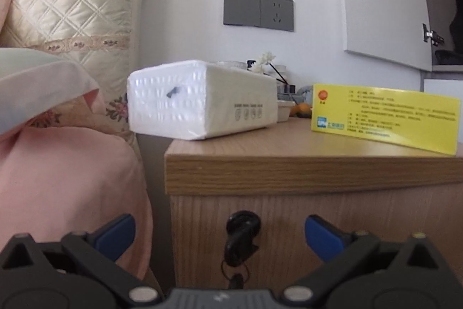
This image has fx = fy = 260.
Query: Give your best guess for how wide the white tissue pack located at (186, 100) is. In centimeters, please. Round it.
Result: 5 cm.
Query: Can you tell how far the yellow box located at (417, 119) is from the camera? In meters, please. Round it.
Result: 0.19 m.
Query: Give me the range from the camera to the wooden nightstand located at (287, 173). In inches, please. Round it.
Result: 6 in.
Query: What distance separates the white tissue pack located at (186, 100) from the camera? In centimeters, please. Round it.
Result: 18 cm.
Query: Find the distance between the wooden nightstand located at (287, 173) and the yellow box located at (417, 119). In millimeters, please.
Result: 148 mm.
